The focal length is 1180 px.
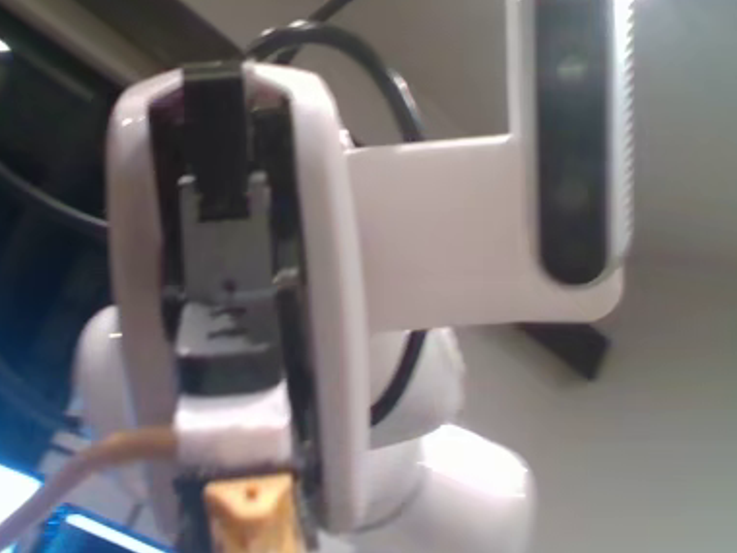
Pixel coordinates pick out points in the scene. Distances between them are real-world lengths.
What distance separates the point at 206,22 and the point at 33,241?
3.449ft

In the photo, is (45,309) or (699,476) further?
(45,309)

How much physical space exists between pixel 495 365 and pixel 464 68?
120.8 centimetres

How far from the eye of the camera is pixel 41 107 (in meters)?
3.414

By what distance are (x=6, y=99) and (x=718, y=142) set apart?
1.940 metres

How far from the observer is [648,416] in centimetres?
349.9

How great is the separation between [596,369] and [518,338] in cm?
34.1

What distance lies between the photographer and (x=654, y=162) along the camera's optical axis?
3164 mm

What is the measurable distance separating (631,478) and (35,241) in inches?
74.79

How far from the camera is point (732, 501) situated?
319.7 cm

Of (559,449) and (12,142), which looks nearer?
(12,142)

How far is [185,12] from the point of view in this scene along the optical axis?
2905mm

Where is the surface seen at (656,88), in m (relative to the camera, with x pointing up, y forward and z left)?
(0.444, 2.878, -0.677)

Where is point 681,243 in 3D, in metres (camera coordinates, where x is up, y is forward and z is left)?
(0.094, 3.488, -0.894)

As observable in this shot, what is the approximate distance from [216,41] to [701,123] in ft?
3.923

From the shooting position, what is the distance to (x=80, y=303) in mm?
3658

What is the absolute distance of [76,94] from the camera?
3.459 meters

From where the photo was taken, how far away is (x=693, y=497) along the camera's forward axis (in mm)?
3284

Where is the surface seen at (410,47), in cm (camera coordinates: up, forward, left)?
(59.9, 312.9, -10.8)

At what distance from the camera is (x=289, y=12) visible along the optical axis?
3.047m
